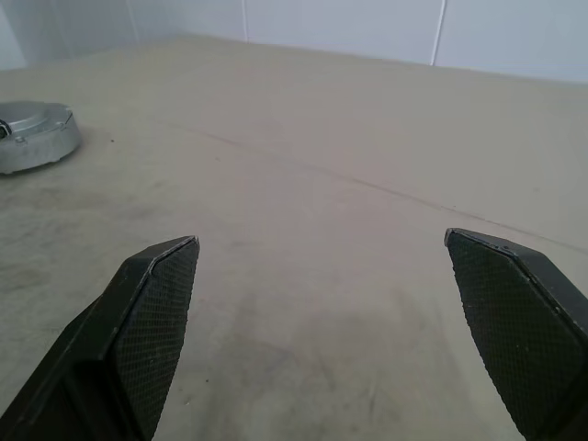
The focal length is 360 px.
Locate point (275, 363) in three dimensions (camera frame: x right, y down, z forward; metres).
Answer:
(-0.006, 0.065, 0.162)

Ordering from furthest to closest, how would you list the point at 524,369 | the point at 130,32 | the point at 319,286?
1. the point at 130,32
2. the point at 319,286
3. the point at 524,369

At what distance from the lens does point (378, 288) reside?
0.633 ft

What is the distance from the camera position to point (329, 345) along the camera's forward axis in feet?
0.552

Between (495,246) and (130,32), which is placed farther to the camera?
(130,32)

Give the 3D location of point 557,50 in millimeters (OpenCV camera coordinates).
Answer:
(332, -209, 442)

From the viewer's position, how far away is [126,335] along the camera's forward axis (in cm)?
6.1

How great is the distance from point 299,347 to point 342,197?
126 millimetres

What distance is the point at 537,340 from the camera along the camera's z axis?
66mm

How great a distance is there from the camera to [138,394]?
0.065 m

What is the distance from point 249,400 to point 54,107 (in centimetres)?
32.0

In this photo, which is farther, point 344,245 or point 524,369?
point 344,245

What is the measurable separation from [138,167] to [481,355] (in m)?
0.301

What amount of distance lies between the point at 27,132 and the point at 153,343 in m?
0.305

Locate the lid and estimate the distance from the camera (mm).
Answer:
(34, 137), 293 mm

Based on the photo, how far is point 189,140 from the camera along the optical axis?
353 mm

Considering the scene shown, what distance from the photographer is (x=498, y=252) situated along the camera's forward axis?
0.258 ft

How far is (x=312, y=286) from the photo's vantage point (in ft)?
0.648
